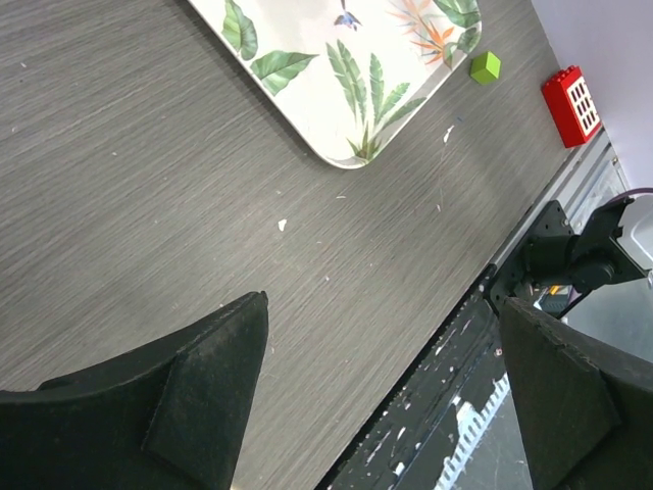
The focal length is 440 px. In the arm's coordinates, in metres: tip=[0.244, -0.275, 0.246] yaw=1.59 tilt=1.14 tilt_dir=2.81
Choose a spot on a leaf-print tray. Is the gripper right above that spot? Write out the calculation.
Leaf-print tray: pixel (349, 60)
Spot straight below the gripper: (203, 308)
Gap right in the image: about 0.115 m
Gap up in the image: about 0.236 m
Image right, in the arm's axes = (cos(yaw), sin(yaw)) = (cos(1.59), sin(1.59)) = (-0.019, 1.000)
Image up, in the arm's axes = (-sin(yaw), cos(yaw)) = (-1.000, -0.019)
Move = gap right * image right + gap up * image up = 0.115 * (-0.019, 1.000) + 0.236 * (-1.000, -0.019) = (-0.238, 0.111) m
Goal = tip + move = (0.244, -0.275) + (-0.238, 0.111) = (0.006, -0.164) m
Length of the move = sqrt((-0.238)^2 + 0.111^2) = 0.263 m
Lined up (within 0.02 m)? 0.263 >= 0.02, so no
